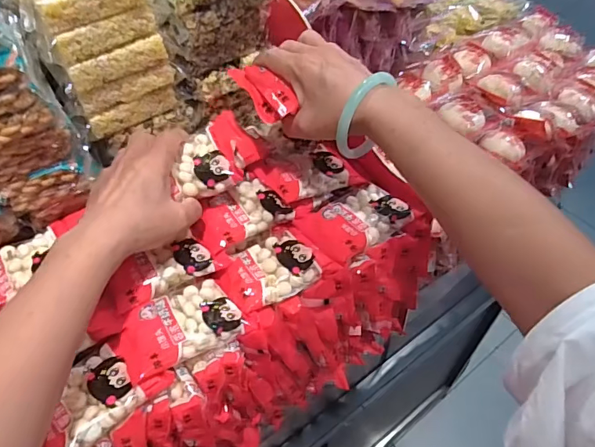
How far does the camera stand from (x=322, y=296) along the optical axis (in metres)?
0.434

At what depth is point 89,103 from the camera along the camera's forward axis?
1.382 ft

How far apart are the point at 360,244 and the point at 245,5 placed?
26.3 centimetres

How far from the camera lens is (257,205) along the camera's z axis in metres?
0.466

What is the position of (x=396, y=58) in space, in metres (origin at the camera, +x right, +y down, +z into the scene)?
(0.144, -0.239, 0.660)

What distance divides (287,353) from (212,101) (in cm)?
28.2

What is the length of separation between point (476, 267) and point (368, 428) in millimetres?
1099

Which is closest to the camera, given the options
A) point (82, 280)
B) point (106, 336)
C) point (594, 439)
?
point (594, 439)

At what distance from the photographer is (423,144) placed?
1.097 ft

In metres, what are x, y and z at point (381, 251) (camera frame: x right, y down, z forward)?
(0.083, 0.028, 0.449)

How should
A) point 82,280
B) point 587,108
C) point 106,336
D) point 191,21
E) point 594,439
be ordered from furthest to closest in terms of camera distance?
point 587,108 → point 191,21 → point 106,336 → point 82,280 → point 594,439

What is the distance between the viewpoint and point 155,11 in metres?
0.425

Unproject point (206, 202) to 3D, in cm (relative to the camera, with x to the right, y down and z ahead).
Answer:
(-9.1, -2.1, 45.8)

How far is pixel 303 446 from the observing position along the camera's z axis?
2.213 ft

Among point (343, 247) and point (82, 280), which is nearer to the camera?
point (82, 280)

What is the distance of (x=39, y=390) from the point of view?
27.3 centimetres

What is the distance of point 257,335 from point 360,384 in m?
0.381

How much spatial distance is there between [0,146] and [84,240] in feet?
0.423

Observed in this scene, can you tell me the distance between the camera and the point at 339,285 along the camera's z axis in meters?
0.434

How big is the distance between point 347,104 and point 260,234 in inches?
6.74

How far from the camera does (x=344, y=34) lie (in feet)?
1.819

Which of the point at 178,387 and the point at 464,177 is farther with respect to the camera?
the point at 178,387

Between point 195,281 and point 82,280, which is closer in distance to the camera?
point 82,280
